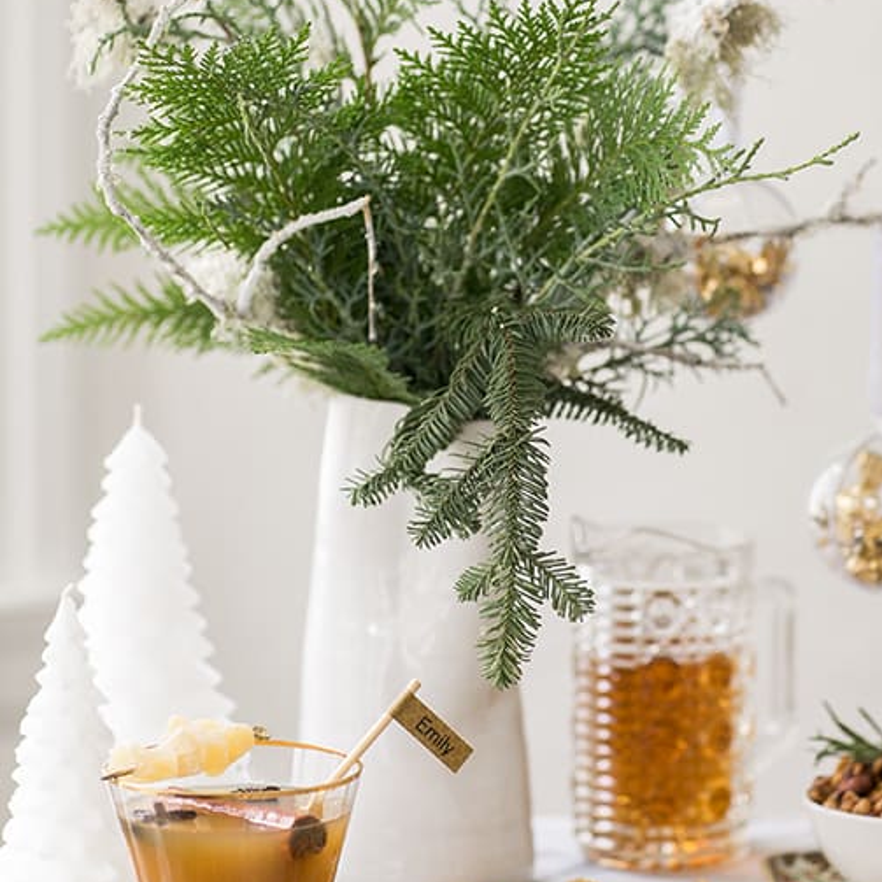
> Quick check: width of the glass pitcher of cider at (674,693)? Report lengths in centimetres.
approx. 10 centimetres
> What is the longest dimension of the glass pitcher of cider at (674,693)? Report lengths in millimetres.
approx. 152 millimetres
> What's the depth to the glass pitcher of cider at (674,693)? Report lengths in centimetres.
approx. 126 centimetres
